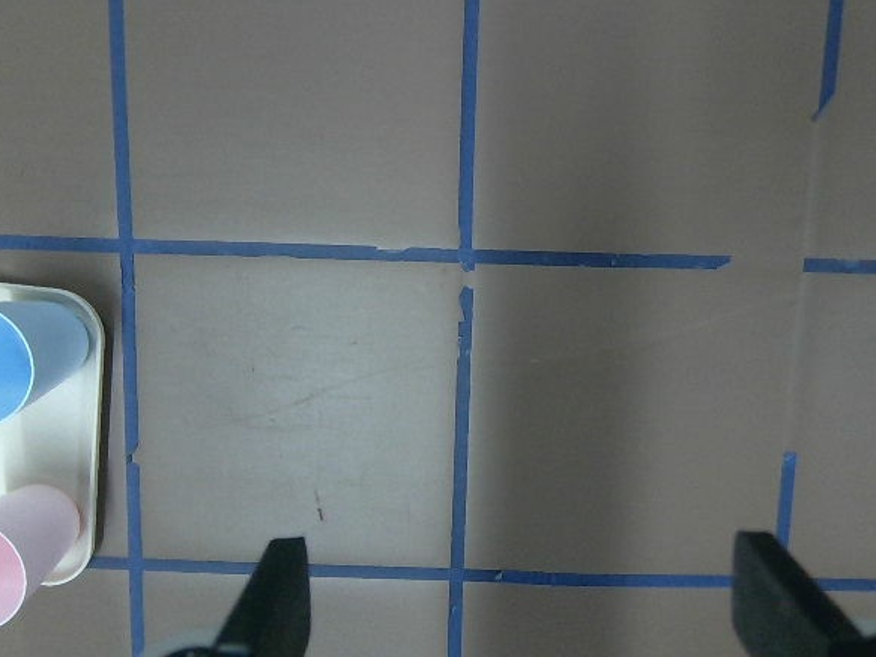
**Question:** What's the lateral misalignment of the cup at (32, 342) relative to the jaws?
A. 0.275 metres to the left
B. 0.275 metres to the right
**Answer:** A

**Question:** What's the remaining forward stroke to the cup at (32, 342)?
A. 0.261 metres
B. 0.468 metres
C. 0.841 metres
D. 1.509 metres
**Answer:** A

